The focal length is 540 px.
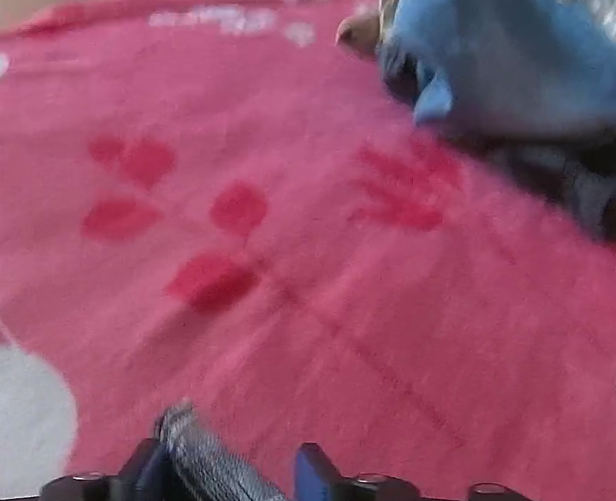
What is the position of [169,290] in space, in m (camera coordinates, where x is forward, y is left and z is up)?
(0.291, 0.076, -0.022)

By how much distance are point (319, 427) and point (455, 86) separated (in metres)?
0.28

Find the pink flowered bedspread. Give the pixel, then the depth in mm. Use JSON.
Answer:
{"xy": [228, 178], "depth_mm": 369}

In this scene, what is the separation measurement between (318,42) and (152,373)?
0.43 m

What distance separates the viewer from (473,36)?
1.290ft

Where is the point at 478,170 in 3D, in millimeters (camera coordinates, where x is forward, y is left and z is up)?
(418, -138, 66)

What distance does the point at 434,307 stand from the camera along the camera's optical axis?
0.31 m

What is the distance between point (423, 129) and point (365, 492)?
1.300 ft

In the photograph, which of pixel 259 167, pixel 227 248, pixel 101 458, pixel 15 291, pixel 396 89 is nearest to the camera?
pixel 101 458

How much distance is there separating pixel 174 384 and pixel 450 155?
293 mm

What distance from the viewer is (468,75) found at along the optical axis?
0.39m

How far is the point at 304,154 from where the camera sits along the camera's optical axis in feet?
1.31

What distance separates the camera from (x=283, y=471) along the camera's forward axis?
8.71 inches

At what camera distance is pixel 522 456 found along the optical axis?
24.2 cm

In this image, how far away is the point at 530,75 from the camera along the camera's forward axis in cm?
39.4

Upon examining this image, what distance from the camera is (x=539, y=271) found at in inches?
13.56

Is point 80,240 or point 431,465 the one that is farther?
point 80,240

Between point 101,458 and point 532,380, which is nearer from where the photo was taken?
point 101,458
